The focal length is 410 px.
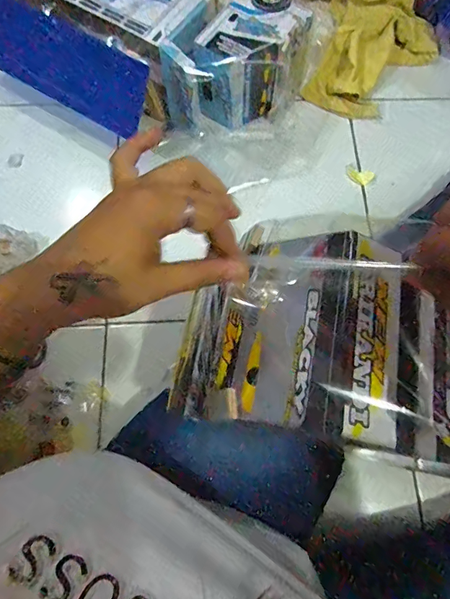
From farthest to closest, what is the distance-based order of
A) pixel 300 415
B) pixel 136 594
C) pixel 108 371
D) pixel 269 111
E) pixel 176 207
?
pixel 269 111
pixel 108 371
pixel 300 415
pixel 176 207
pixel 136 594

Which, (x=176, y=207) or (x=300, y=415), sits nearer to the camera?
(x=176, y=207)

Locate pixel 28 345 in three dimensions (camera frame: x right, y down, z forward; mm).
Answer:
(-107, 25, 231)

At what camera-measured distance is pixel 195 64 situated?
569 millimetres

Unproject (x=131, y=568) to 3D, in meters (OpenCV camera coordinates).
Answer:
(-0.042, 0.121, 0.190)

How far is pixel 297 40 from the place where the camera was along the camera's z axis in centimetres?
61.0

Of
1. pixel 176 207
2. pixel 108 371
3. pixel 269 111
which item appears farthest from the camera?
pixel 269 111

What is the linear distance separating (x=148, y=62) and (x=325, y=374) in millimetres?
511

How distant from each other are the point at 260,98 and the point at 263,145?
7.3 centimetres

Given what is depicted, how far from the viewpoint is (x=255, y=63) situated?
1.939 feet

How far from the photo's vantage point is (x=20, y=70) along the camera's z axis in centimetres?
63.5

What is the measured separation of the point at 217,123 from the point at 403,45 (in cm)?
39.1

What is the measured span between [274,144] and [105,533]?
0.620 metres

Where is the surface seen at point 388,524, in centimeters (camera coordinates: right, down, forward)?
(20.5, 28.0, 51.2)

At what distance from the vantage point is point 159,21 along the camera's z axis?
0.571 m

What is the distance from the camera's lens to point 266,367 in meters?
0.282

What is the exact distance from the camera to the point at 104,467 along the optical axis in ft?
0.817

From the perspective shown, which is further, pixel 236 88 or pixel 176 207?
pixel 236 88

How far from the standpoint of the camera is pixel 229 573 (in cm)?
20.7

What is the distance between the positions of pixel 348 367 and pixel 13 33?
0.697m

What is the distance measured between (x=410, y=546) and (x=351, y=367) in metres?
0.378

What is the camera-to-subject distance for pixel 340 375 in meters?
0.254

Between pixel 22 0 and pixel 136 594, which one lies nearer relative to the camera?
pixel 136 594
